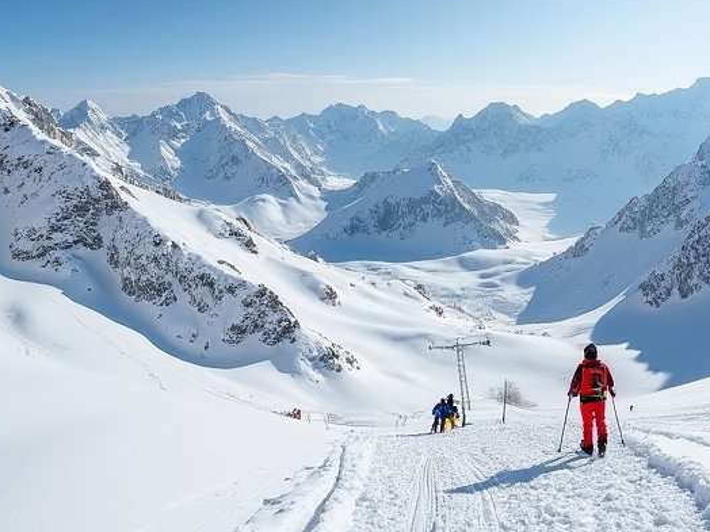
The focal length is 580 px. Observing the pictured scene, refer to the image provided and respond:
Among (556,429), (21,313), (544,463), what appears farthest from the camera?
(21,313)

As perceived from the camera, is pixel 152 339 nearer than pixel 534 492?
No

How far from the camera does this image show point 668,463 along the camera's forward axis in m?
9.12

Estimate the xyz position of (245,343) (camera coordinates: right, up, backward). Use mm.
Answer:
(-13826, -10056, -81961)

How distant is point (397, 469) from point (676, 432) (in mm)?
6725

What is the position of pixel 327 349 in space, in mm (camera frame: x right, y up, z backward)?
(-3155, -11076, -80759)

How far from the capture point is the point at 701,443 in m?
11.1

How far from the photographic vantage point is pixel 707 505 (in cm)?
694

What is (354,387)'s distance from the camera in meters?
77.3

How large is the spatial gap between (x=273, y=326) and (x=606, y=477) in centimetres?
7403

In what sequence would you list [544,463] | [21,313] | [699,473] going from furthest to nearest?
[21,313], [544,463], [699,473]

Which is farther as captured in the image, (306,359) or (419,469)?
(306,359)

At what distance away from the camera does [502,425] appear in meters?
22.6

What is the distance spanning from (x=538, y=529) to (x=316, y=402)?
221 feet

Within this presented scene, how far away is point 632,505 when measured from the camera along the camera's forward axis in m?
7.80

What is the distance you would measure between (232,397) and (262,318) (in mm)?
17269

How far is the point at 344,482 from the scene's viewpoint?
10.6 metres

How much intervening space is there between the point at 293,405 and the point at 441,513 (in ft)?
212

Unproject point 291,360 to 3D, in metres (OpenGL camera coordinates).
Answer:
(-7.53, -12.06, -78.80)

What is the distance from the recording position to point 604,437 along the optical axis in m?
11.7

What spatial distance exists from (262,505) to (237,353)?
73.3 metres

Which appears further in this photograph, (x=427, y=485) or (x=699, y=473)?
(x=427, y=485)

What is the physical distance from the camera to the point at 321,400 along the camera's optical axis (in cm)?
7406
